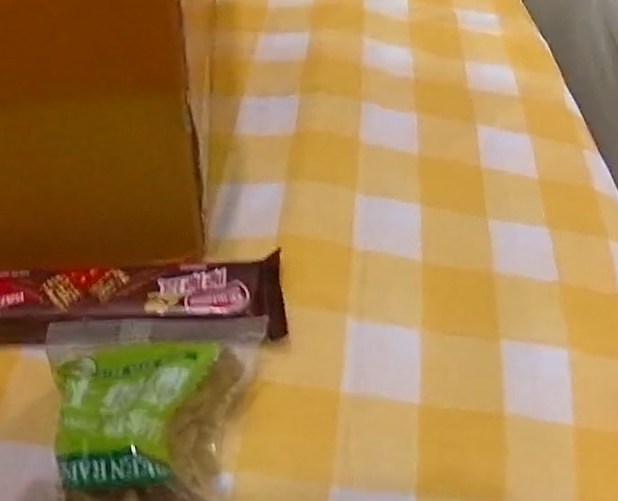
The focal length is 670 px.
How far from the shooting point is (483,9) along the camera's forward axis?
15.80 inches

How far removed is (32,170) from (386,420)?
0.140 m

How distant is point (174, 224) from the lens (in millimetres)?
230

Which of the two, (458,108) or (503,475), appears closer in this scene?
(503,475)

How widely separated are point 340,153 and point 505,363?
116mm

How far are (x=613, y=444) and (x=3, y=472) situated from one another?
20.6cm

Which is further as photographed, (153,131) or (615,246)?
(615,246)

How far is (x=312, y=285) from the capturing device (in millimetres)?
242

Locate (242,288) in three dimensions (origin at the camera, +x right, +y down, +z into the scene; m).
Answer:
(-0.022, 0.013, 0.223)

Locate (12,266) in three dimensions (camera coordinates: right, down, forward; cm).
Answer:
(-11.1, 0.3, 23.7)

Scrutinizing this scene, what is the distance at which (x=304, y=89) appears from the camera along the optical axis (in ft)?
1.055

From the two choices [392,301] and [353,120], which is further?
[353,120]

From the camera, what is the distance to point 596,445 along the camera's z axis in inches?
8.23

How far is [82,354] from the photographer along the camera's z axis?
189 mm

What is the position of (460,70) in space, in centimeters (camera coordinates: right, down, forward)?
(8.3, -9.9, 34.8)

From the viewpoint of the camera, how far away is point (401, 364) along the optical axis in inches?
8.79

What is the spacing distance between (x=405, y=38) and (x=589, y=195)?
13.7 cm

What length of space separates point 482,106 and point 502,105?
0.012 meters

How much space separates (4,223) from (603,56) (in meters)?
0.531

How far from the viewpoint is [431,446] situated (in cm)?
20.4

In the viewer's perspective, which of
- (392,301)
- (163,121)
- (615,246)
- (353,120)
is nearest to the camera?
(163,121)

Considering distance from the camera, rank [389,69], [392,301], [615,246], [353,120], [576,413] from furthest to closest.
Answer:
[389,69] > [353,120] > [615,246] > [392,301] > [576,413]

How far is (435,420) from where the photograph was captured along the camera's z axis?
0.211 m
